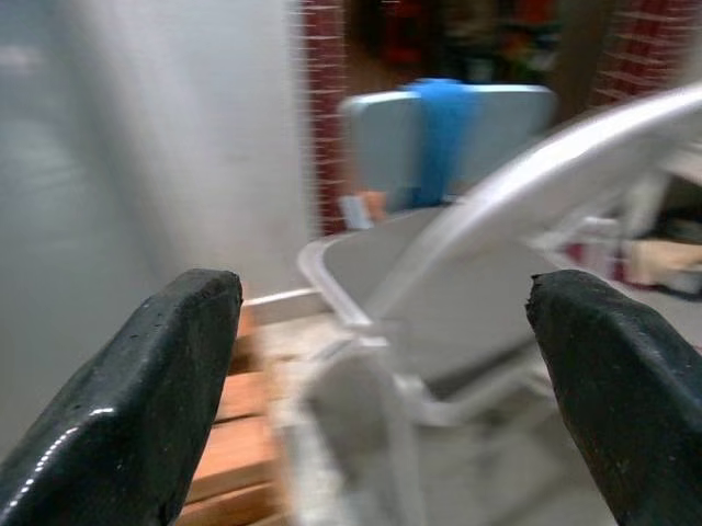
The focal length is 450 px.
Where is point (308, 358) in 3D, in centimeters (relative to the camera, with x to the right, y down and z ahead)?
(-10.3, 24.4, 106.3)

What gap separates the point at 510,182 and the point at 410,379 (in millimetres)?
309

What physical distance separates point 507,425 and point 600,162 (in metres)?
0.711

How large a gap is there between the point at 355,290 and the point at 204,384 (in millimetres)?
565

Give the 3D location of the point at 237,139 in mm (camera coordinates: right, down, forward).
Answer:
(-223, -229, 862)

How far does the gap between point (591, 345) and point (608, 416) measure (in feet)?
0.038

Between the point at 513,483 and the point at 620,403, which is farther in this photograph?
the point at 513,483

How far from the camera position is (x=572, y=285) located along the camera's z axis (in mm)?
90

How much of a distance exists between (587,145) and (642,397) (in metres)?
0.264

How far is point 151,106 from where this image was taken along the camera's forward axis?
0.803 meters

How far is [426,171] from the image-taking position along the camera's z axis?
2.574 feet

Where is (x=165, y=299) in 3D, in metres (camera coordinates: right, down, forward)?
(-0.032, 0.007, 0.077)

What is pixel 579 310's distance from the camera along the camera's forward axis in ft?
0.259

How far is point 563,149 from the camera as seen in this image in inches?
11.17

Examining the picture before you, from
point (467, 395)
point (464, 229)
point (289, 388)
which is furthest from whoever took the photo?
point (289, 388)

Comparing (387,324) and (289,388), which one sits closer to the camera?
(387,324)

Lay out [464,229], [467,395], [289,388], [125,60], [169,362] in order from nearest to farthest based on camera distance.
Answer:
[169,362], [464,229], [467,395], [125,60], [289,388]

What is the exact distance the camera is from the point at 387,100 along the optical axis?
715 millimetres

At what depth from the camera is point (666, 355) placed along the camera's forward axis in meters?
0.063

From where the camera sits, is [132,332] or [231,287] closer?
[132,332]

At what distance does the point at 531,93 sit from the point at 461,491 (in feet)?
2.349

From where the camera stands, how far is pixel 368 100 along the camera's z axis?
71.7 centimetres

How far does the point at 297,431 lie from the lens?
91.0cm
